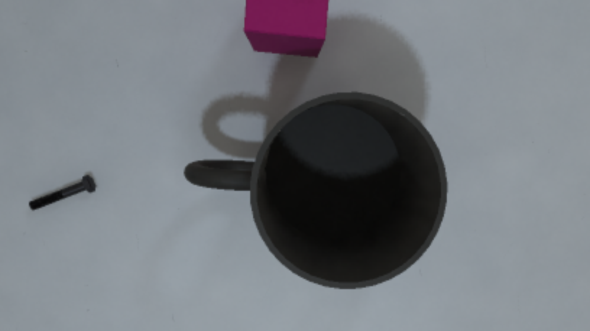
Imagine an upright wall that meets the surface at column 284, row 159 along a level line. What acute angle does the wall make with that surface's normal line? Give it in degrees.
0°
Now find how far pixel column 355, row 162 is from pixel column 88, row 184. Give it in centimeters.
16.0 cm
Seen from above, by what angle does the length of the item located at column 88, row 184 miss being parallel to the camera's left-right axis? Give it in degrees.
21°
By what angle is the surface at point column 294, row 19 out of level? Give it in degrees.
0°
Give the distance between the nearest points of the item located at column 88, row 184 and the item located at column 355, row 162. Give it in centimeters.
7.5 cm
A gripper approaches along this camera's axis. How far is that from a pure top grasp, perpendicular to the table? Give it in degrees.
4°
